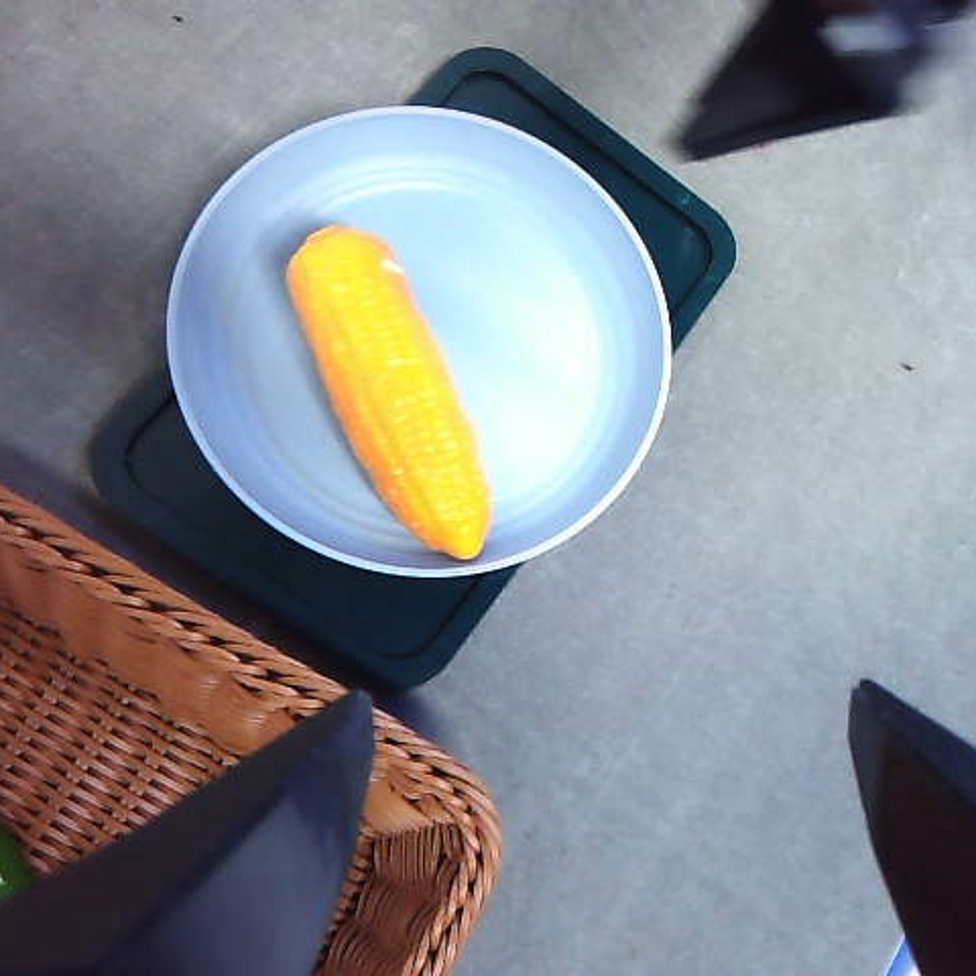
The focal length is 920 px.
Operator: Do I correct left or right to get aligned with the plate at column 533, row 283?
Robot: The plate at column 533, row 283? left.
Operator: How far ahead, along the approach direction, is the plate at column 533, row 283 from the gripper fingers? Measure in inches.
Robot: It's 12.8 inches.
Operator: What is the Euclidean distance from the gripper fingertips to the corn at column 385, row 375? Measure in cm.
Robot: About 26.3 centimeters straight-line.
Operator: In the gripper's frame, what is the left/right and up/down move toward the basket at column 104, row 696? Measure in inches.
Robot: It's 7.5 inches left and 4.8 inches down.
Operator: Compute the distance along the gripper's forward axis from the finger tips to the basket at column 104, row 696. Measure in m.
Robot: 0.190 meters forward.
